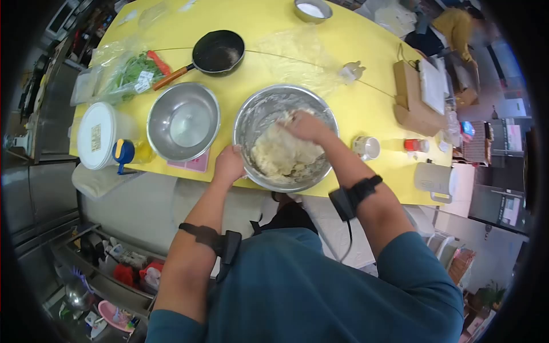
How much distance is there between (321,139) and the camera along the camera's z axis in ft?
1.243

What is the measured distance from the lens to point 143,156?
49.8 cm

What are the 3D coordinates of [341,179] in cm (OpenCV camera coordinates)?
(15.4, 1.9, 36.2)

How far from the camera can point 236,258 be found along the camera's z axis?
300 millimetres

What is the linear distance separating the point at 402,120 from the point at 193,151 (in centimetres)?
87.1

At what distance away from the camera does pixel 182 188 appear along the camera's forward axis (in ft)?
2.177

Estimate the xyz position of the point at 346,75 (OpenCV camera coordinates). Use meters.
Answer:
(0.303, -0.385, 0.582)

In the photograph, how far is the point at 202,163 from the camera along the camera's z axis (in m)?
0.543

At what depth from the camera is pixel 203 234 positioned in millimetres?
289

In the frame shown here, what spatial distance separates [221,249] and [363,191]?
0.958 feet

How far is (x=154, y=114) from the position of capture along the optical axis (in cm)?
42.2

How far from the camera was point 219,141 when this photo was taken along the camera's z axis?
55.3 centimetres

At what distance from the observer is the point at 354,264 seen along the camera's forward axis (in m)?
0.649

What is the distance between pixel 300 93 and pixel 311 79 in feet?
0.391

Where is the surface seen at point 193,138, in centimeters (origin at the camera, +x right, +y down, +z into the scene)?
(-25.2, -10.8, 53.3)

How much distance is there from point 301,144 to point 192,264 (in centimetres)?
41.2

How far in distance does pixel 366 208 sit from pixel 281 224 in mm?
1002
